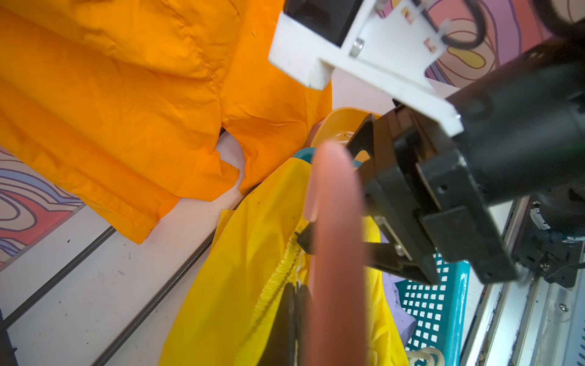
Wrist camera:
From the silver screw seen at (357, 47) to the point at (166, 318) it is 0.434 m.
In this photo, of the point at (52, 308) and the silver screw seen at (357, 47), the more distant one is the point at (52, 308).
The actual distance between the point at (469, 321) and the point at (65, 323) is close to 0.646 m.
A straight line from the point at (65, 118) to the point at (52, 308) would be 0.339 m long.
